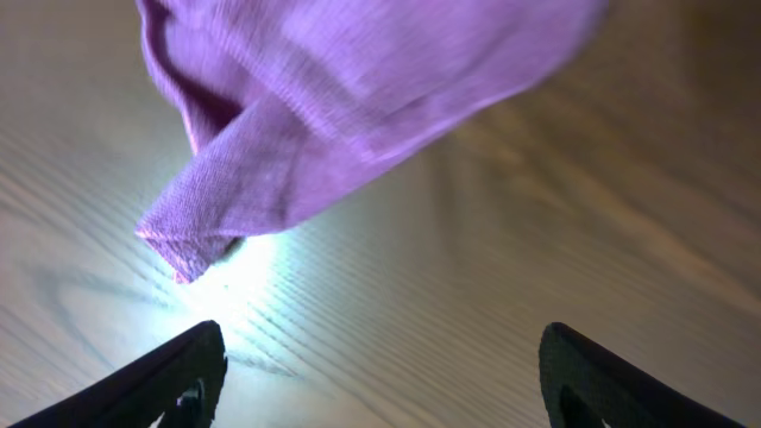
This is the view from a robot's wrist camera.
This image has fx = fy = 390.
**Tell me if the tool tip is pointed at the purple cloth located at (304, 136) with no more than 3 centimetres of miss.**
no

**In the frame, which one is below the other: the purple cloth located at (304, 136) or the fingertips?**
the fingertips

